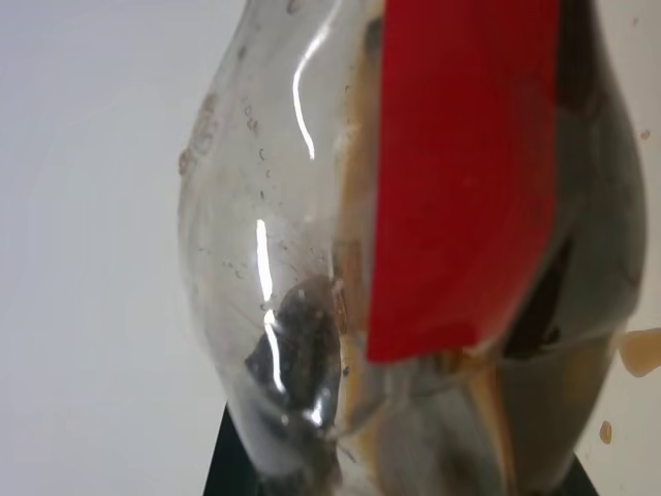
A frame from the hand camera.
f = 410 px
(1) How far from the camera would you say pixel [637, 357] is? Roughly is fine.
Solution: 9 inches
